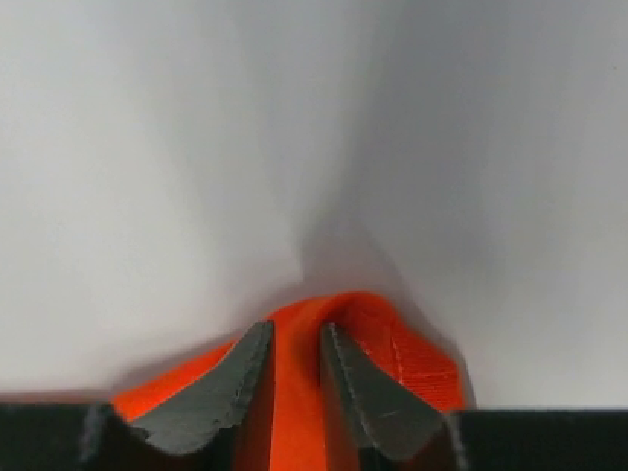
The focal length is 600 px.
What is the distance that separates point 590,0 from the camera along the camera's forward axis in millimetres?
110

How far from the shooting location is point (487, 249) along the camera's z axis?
13.7 cm

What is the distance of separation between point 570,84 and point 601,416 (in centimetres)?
9.6

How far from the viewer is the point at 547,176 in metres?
0.126

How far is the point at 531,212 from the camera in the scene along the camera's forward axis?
0.429ft

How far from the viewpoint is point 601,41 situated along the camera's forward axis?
0.113 m

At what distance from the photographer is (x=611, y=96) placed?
11.7cm

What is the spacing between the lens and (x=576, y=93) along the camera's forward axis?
11.8cm

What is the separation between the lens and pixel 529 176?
12.7cm

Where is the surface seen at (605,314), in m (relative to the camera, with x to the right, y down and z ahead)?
(0.067, 0.018, 0.138)

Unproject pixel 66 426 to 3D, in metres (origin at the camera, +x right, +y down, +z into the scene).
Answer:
(-0.015, 0.011, 0.035)

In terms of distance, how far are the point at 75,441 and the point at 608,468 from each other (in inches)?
1.22

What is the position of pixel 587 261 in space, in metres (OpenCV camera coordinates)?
(0.061, 0.006, 0.133)

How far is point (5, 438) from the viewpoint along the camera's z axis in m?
0.034
